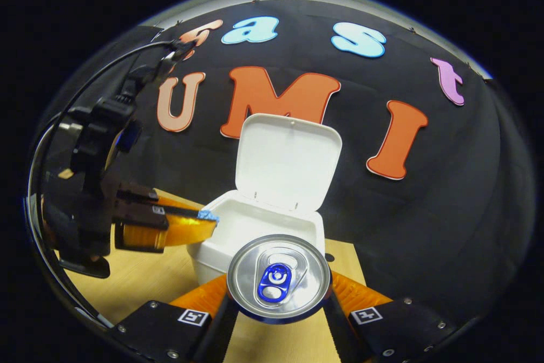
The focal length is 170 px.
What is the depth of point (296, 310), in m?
0.088
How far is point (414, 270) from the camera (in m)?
0.545
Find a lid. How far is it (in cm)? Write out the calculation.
Pixel: (289, 147)
Edges: (238, 150), (333, 174)
Apparent size = sqrt((333 - 238)**2 + (174 - 150)**2) = 98 px
Real size ~ 19.2 cm
Depth = focal length * real size / apparent size = 170 * 19.2 / 98 = 33.3 cm
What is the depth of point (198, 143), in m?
0.564
